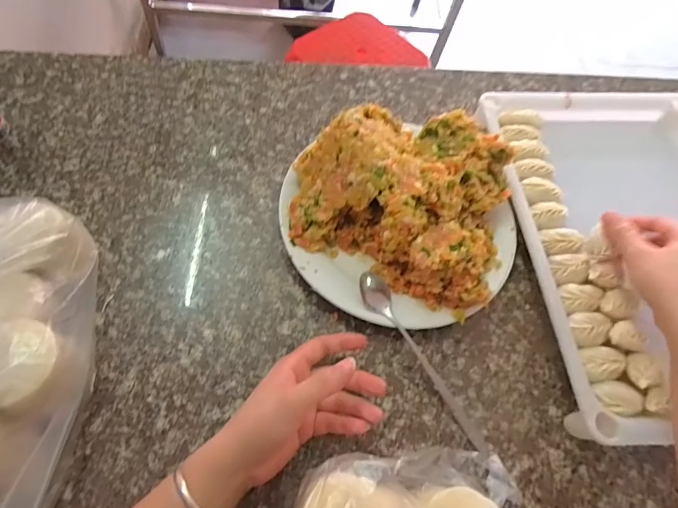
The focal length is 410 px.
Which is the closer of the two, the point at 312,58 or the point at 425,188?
the point at 425,188

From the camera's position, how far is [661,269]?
368mm

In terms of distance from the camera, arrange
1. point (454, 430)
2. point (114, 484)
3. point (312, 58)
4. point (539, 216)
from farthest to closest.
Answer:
point (312, 58) → point (539, 216) → point (454, 430) → point (114, 484)

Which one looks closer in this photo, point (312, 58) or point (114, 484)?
point (114, 484)

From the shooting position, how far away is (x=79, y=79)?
0.508 metres

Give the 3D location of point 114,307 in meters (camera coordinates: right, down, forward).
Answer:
(-0.230, 0.054, 0.400)

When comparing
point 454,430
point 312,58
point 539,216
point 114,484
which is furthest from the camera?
point 312,58

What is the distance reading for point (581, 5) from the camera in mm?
2228

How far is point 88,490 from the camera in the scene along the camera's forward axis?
34.2cm

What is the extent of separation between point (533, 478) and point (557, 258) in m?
0.198

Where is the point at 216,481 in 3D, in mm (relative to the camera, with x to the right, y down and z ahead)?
(-92, 165, 310)

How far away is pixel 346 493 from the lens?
29.9 cm

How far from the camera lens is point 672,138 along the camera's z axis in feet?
1.812

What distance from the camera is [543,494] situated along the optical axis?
394mm

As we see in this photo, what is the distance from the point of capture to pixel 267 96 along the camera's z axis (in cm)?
53.7

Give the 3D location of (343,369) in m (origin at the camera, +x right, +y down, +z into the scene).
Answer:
(0.000, 0.087, 0.330)

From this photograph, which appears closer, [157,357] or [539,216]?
[157,357]

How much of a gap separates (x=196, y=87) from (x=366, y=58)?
601 millimetres

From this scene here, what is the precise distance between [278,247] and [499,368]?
0.809 feet

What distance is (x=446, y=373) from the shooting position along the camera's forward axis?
16.70 inches

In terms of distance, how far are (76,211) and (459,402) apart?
0.443 meters

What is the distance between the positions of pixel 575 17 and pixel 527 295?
240.2cm

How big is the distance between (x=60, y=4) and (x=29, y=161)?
83.0 cm
